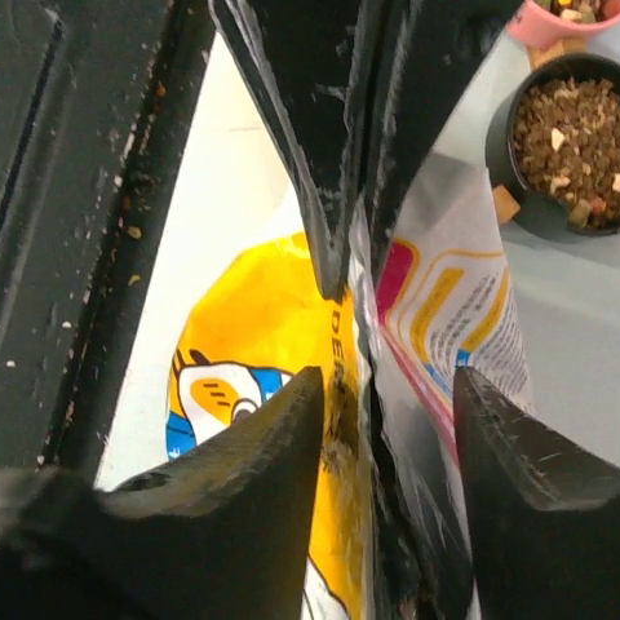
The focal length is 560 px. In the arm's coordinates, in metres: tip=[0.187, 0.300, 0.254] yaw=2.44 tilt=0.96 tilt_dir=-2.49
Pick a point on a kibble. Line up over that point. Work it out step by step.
Kibble: pixel (578, 145)
Where the gripper would land: (290, 352)
Gap right in the image ≈ 0.189 m
Gap up in the image ≈ 0.141 m
Image right, in the arm's axes = (cos(yaw), sin(yaw)) = (cos(2.44), sin(2.44)) = (-0.764, 0.645)
Image up, in the arm's axes = (-sin(yaw), cos(yaw)) = (-0.645, -0.764)
Move = gap right · image right + gap up · image up = 0.189 · (-0.764, 0.645) + 0.141 · (-0.645, -0.764) = (-0.235, 0.014) m
Goal = tip + move = (0.187, 0.300) + (-0.235, 0.014) = (-0.048, 0.314) m
Length of the move = √((-0.235)² + 0.014²) = 0.235 m
Lined up before the move (within 0.02 m)? 0.235 ≥ 0.02, so no
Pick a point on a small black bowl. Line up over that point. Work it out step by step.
Small black bowl: pixel (544, 213)
Where the gripper would land: (290, 352)
Gap right in the image ≈ 0.160 m
Gap up in the image ≈ 0.091 m
Image right, in the arm's axes = (cos(yaw), sin(yaw)) = (cos(2.44), sin(2.44)) = (-0.764, 0.645)
Image up, in the arm's axes = (-sin(yaw), cos(yaw)) = (-0.645, -0.764)
Move = gap right · image right + gap up · image up = 0.160 · (-0.764, 0.645) + 0.091 · (-0.645, -0.764) = (-0.181, 0.034) m
Goal = tip + move = (0.187, 0.300) + (-0.181, 0.034) = (0.006, 0.334) m
Length of the move = √((-0.181)² + 0.034²) = 0.184 m
Lined up before the move (within 0.02 m)? 0.184 ≥ 0.02, so no
